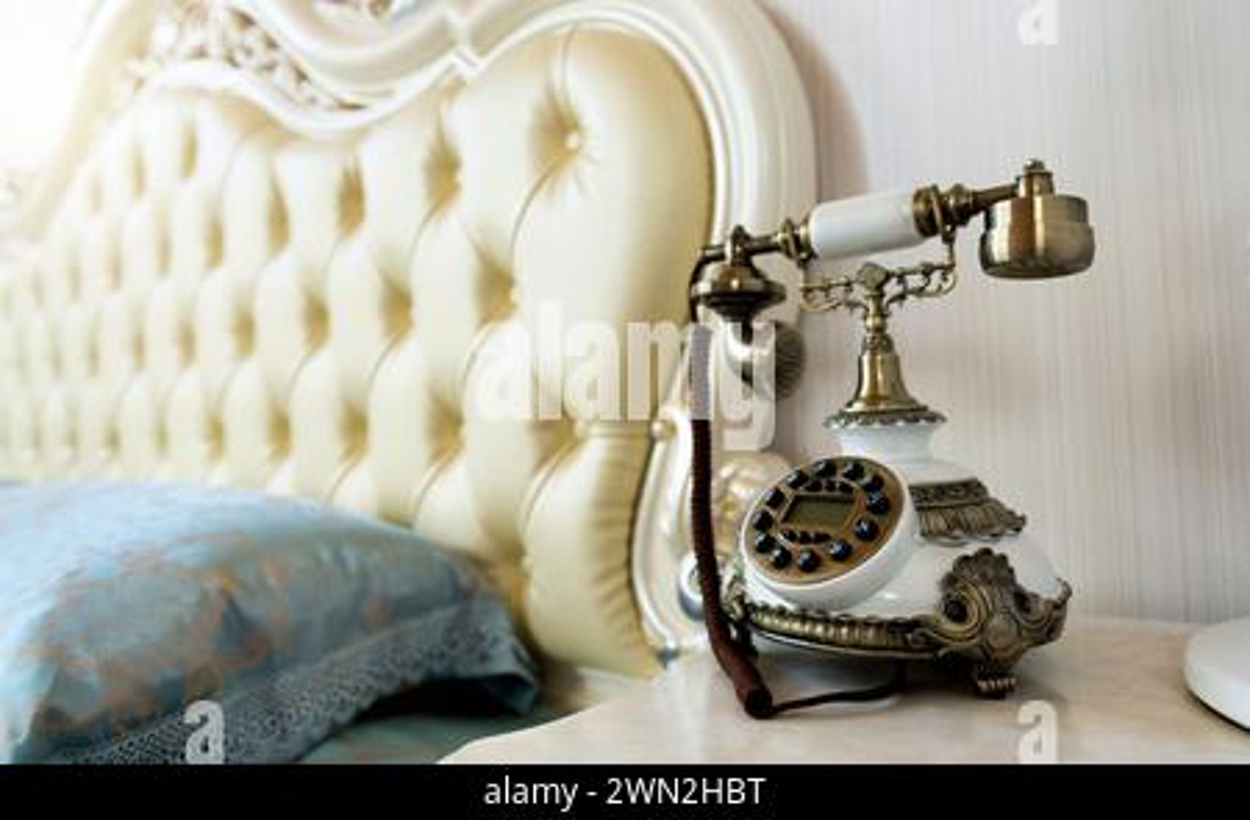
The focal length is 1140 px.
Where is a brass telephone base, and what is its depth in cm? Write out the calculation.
Location: (940, 635)
Opposite edges: (731, 621), (1062, 624)
Size in pixels = sqrt((1062 - 731)**2 + (624 - 621)**2) = 331 px
Physical size ~ 18.0 cm
Distance from the camera = focal length * physical size / size in pixels = 1140 * 18.0 / 331 = 62.0 cm
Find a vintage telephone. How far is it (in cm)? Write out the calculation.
Location: (884, 479)
Opposite edges: (851, 696), (901, 195)
Size in pixels = sqrt((901 - 851)**2 + (696 - 195)**2) = 503 px
Physical size ~ 28.6 cm
Distance from the camera = focal length * physical size / size in pixels = 1140 * 28.6 / 503 = 64.8 cm
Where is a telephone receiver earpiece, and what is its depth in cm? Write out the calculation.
Location: (1037, 232)
Opposite edges: (981, 251), (1087, 215)
Size in pixels = sqrt((1087 - 981)**2 + (251 - 215)**2) = 112 px
Physical size ~ 6.3 cm
Distance from the camera = focal length * physical size / size in pixels = 1140 * 6.3 / 112 = 64.1 cm
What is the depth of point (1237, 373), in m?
0.808
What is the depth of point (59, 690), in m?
0.830
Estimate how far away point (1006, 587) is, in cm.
63.0
